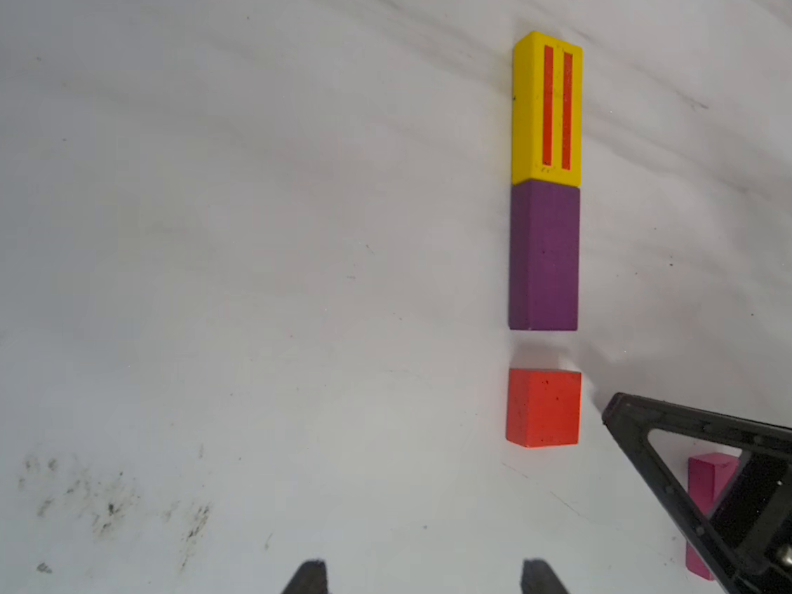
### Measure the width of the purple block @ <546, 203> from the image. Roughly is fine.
Approximately 3 cm

